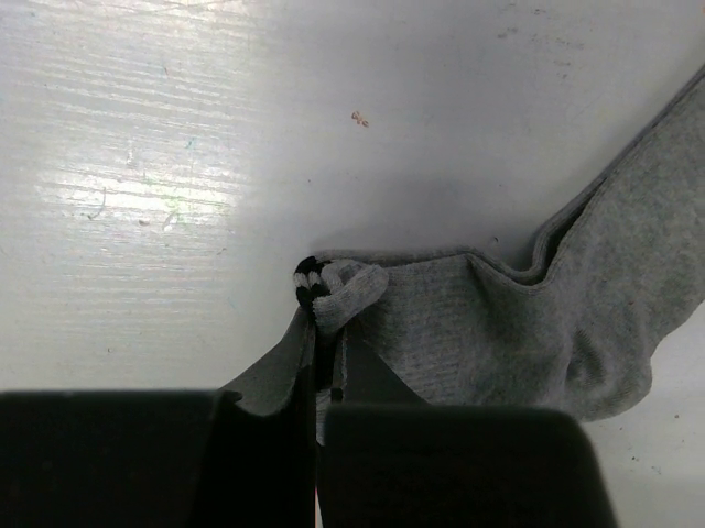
Q1. From the camera, how far is the surface at (487,169)? Answer in a sentence.
A1. Measured from the camera, the surface at (487,169) is 5.6 inches away.

Q2. How distant is the surface at (487,169) from the surface at (30,121)? Answer in a sentence.
A2. A string stretched from the surface at (30,121) to the surface at (487,169) would measure 5.4 inches.

Q3. What is the distance between the camera and the surface at (321,72)? Answer in a sentence.
A3. In this image, the depth of the surface at (321,72) is roughly 4.8 inches.

Q4. Less than 9 inches between the lens and the surface at (666,290)?
A4. yes

Q5. At what distance from the camera does the surface at (318,196) appear? Answer in a sentence.
A5. The z-distance from the camera to the surface at (318,196) is 5.5 inches.

